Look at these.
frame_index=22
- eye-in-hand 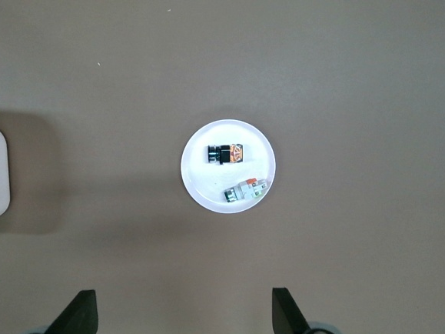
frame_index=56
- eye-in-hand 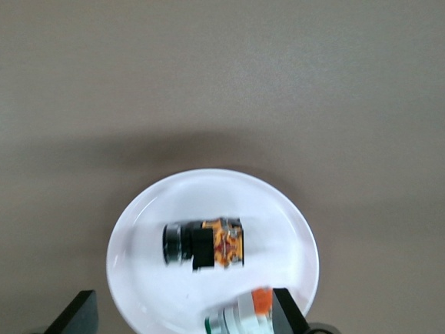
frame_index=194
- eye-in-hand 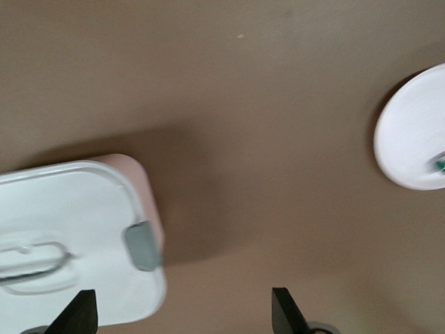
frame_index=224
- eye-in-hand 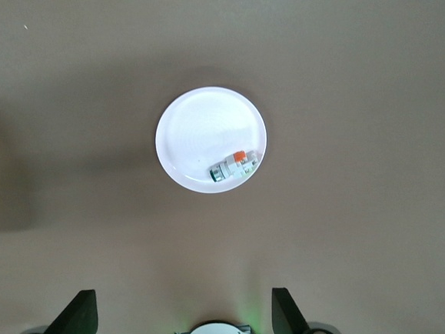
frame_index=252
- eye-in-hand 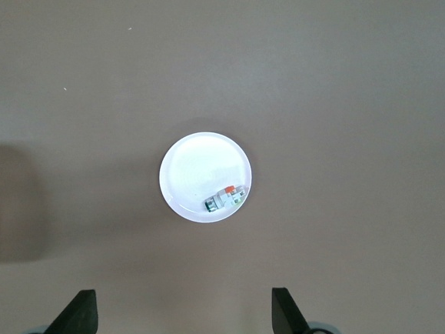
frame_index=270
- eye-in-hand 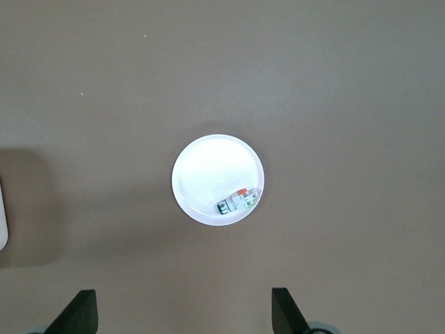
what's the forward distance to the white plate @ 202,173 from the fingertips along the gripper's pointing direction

447 mm.

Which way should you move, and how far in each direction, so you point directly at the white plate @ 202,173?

12 mm right and 33 mm up.

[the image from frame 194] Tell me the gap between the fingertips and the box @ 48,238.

278 mm.

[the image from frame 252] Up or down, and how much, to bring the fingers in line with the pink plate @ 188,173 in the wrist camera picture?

33 mm up.

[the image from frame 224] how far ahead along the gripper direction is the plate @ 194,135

351 mm.

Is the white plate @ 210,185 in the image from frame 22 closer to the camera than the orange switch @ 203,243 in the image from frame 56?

No.

